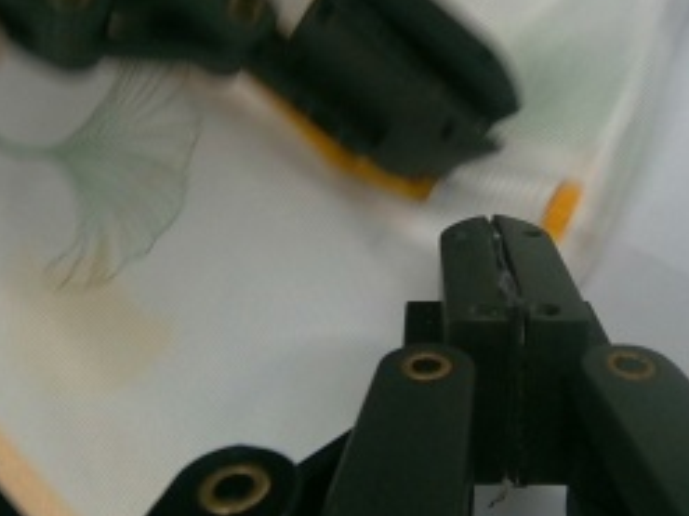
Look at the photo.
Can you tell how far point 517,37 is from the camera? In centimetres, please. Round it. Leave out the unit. 13
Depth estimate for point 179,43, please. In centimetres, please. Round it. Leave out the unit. 9
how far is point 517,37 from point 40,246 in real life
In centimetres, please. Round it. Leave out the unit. 12
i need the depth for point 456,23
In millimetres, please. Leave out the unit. 104
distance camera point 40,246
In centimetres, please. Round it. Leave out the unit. 16
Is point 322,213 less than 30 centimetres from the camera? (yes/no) yes
